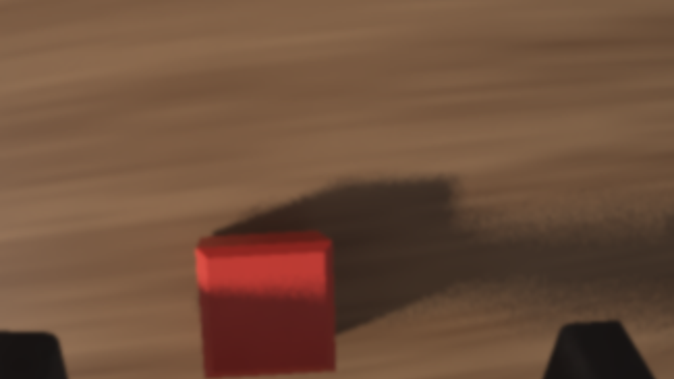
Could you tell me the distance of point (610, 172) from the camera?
132 mm

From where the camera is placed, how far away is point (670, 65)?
13.4cm

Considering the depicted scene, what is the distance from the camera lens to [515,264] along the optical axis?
0.422ft

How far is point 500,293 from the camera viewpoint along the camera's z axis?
5.05 inches

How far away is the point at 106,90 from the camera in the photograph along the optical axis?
4.56 inches

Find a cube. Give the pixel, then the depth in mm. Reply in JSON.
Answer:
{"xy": [266, 305], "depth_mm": 101}

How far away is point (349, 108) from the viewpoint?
0.403 ft

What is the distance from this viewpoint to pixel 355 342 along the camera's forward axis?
0.124m

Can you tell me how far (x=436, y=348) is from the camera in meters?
0.127
